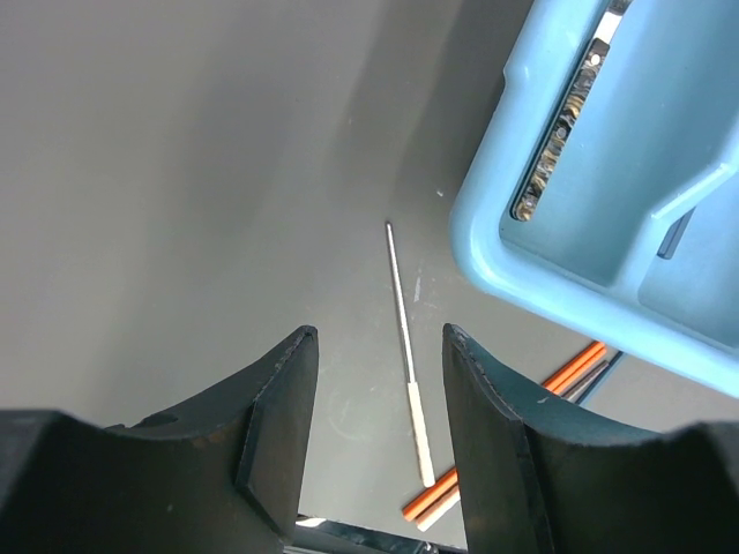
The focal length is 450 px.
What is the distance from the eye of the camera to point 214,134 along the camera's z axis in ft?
0.758

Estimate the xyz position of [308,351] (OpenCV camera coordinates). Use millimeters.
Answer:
(-19, 21, 130)

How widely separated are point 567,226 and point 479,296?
0.241 ft

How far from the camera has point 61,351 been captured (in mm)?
235

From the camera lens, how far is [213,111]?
22.8 cm

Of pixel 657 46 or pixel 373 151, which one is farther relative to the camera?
pixel 657 46

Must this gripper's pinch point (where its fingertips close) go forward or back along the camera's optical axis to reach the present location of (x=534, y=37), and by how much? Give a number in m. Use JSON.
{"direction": "forward", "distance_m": 0.022}

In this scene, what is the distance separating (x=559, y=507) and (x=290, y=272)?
0.216 m

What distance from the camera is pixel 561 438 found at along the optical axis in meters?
0.058

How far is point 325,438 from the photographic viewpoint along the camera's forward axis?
28.8 centimetres

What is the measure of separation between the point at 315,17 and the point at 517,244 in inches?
6.91

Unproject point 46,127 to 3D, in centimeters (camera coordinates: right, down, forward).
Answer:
(-15.6, -7.1, 21.1)

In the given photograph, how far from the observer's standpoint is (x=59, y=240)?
0.732 feet

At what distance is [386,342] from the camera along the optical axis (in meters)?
0.284

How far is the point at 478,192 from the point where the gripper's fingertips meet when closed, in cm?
7.4

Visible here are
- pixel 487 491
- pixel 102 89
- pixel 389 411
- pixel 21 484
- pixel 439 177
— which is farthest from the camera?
pixel 389 411

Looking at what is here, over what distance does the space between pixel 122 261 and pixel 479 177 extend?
7.23 inches

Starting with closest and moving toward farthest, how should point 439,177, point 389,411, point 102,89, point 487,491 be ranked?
point 487,491, point 102,89, point 439,177, point 389,411

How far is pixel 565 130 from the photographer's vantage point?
0.274m

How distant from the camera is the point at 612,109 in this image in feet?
0.929

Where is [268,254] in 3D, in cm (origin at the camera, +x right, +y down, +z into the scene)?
(-6.0, -1.3, 25.2)

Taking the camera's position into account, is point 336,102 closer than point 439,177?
Yes

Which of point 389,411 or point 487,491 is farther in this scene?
point 389,411

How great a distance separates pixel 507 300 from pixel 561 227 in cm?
12.0

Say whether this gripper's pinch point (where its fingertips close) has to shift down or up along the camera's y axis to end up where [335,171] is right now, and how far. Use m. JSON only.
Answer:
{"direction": "up", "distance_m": 0.079}

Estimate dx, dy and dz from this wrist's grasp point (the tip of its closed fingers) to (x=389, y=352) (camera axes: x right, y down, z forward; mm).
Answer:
(8, 28, 137)

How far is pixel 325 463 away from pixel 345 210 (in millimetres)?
164
